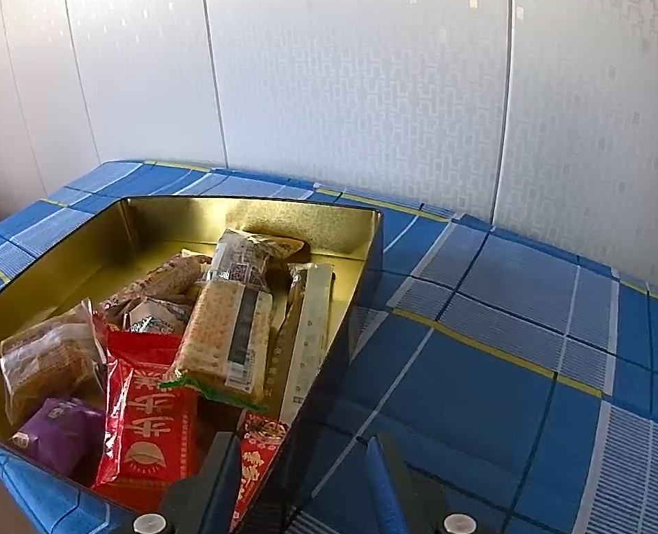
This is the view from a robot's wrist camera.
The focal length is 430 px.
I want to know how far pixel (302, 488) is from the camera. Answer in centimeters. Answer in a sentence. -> The camera sees pixel (302, 488) at a depth of 19.0cm.
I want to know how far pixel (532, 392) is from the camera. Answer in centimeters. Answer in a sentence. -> The camera sees pixel (532, 392) at a depth of 23.6cm.
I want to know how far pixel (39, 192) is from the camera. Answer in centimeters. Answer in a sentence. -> The camera sees pixel (39, 192) at a depth of 105.8cm.
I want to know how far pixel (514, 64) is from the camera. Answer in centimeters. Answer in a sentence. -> The camera sees pixel (514, 64) at a depth of 35.5cm.
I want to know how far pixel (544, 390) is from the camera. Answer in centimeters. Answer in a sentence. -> The camera sees pixel (544, 390) at a depth of 23.6cm.
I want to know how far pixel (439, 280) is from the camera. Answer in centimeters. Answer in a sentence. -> The camera sees pixel (439, 280) at a depth of 33.5cm.
